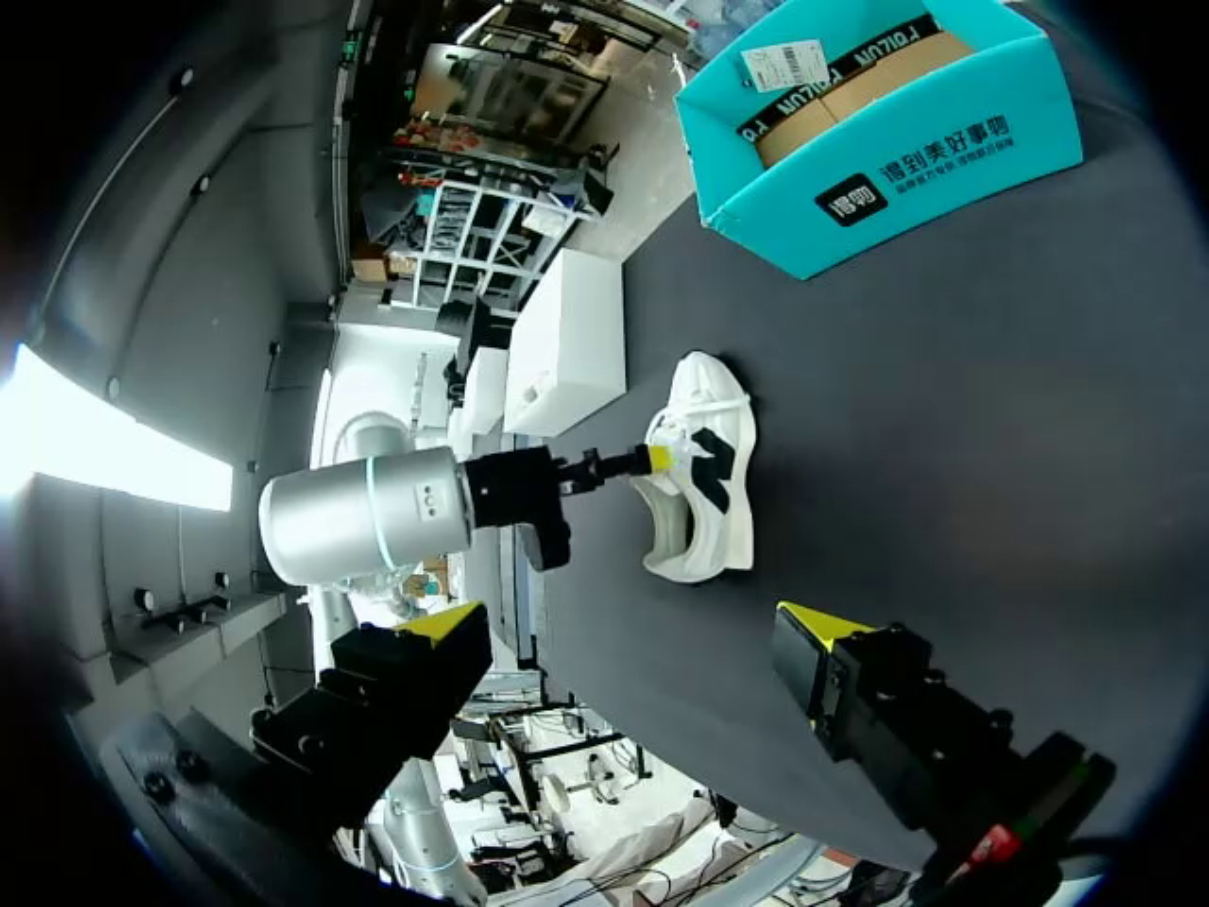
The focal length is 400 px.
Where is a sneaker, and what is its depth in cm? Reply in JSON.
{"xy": [699, 505], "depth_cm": 42.5}
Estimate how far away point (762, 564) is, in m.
0.44
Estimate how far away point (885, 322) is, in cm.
31.3
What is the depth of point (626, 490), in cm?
71.5
